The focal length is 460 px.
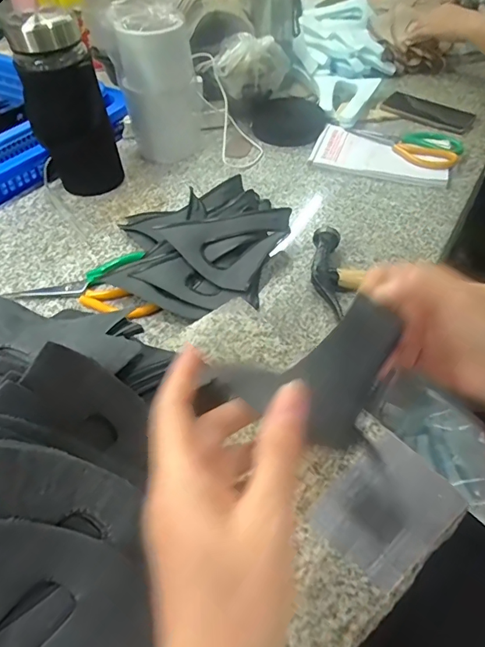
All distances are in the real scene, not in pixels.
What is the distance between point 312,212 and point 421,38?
0.562m

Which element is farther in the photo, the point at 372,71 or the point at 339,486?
the point at 372,71

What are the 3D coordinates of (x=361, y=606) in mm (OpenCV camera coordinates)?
(77, 181, 304)

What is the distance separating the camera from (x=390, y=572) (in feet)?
1.036

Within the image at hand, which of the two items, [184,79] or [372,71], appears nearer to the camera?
[184,79]

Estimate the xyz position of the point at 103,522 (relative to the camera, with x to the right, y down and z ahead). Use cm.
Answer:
(-8.6, 12.3, 30.5)

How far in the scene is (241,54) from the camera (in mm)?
721

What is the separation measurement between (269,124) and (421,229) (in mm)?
365

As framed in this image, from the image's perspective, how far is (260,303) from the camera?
1.755 ft

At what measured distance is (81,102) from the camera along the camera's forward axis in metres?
0.611

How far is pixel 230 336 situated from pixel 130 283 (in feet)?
0.496

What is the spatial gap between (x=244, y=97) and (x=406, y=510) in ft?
2.282

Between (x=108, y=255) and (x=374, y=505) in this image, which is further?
(x=108, y=255)

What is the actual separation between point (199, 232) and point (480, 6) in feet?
3.906

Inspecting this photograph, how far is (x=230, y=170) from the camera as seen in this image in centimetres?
70.9

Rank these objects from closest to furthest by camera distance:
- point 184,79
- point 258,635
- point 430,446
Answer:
point 258,635
point 184,79
point 430,446

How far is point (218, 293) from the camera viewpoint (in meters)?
0.537

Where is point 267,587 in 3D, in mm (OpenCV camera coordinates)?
(11, 106, 192)

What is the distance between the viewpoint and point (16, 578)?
28.2 cm

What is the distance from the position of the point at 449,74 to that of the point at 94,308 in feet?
2.861

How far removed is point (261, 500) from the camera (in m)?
0.207

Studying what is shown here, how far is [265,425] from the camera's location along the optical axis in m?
0.225

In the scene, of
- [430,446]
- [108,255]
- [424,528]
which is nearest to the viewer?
[424,528]
